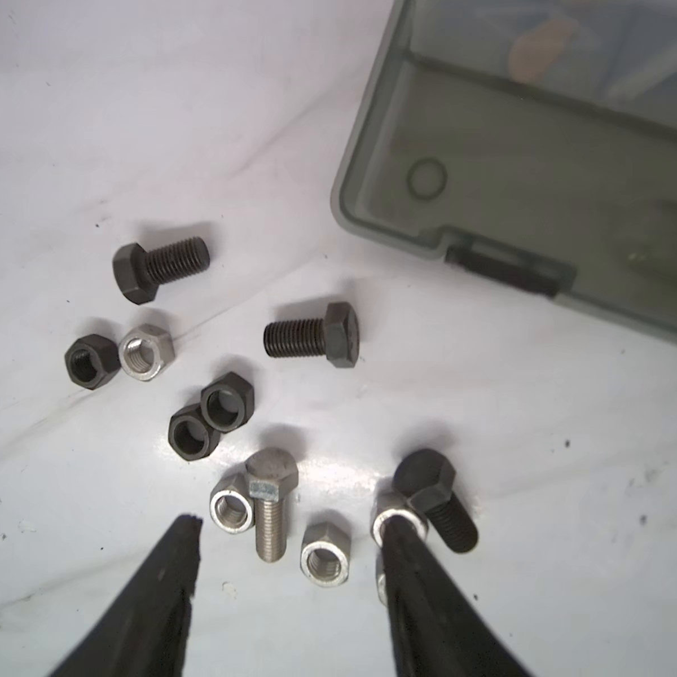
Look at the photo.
Which way, left or right in the camera view, would the black screw at (422,480) need to slide to close the horizontal gap with the shiny silver hex nut at (231,501)?
Left
Switching this landscape shot to portrait by rotating it 90 degrees to the left, is the shiny silver hex nut at (231,501) above or below the black screw at (422,480)?
Below
On which side should I place a label so it stays clear of the black nut at (92,358), left or right?
Right
